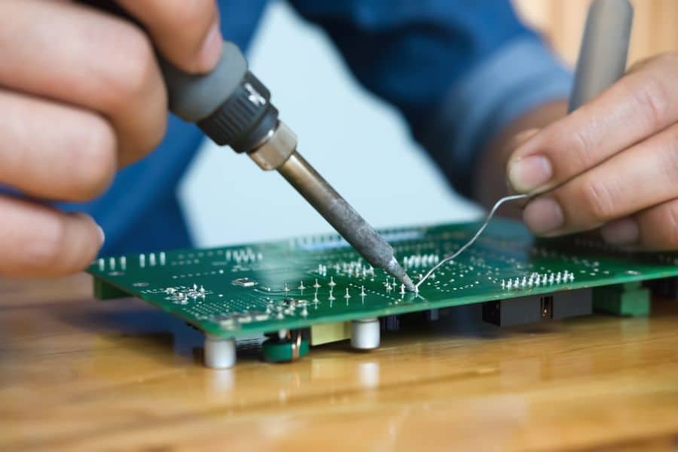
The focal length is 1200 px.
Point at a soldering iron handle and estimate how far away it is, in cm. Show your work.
Position in the image: (223, 101)
Edges: (160, 62), (274, 128)
Apparent size = √((274 - 160)² + (128 - 62)²) = 132 px
Actual size ≈ 3.2 cm
Depth = focal length · actual size / apparent size = 1200 · 3.2 / 132 = 29.1 cm
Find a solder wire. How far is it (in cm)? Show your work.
Position in the image: (473, 237)
Edges: (416, 288), (526, 193)
Apparent size = √((526 - 416)² + (288 - 193)²) = 145 px
Actual size ≈ 4.4 cm
Depth = focal length · actual size / apparent size = 1200 · 4.4 / 145 = 36.4 cm
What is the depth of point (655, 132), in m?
0.36
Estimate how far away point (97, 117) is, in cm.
27.4
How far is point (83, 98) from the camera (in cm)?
26.9
